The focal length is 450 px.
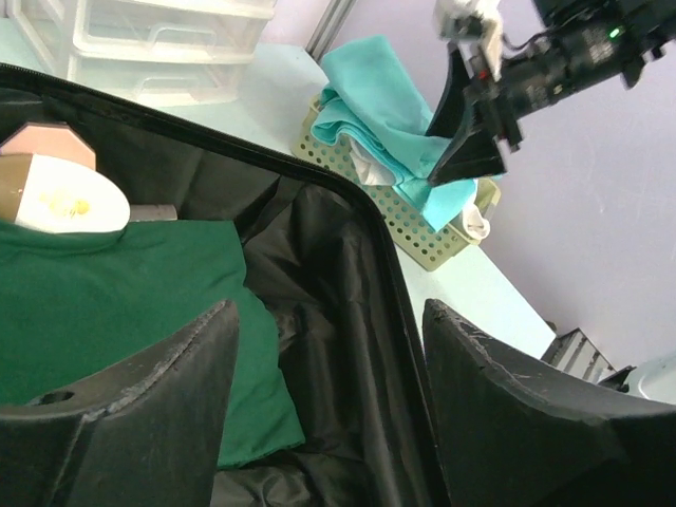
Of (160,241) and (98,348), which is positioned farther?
(160,241)

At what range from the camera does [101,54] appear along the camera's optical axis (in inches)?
18.29

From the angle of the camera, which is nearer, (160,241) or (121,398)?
(121,398)

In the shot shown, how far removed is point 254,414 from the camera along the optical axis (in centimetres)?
35.2

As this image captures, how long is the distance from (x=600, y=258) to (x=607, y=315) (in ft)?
0.320

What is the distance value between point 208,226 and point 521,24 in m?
0.587

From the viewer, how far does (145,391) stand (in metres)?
0.077

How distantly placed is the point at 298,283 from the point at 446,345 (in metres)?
0.356

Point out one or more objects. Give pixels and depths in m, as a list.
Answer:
- green cloth (75, 305): 0.312 m

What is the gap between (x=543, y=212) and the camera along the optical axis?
0.753 m

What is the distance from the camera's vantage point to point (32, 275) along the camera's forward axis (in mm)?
305

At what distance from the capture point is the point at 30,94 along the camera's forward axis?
0.343m

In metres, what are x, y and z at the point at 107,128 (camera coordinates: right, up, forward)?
(-0.192, 0.104, 0.375)

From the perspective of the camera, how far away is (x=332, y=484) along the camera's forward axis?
330 millimetres

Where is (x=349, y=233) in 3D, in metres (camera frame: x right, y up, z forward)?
(0.011, 0.020, 0.457)

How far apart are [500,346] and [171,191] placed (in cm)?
38.2

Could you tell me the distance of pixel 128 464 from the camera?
6.9cm

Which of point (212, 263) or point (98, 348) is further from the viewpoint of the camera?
point (212, 263)
